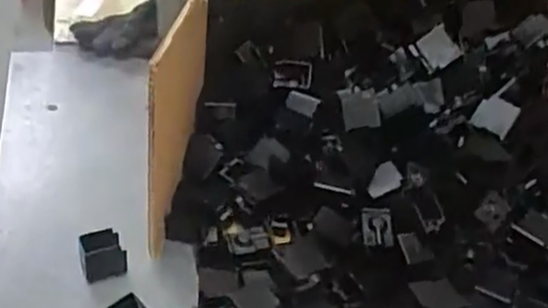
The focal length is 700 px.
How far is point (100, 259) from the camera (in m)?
0.612
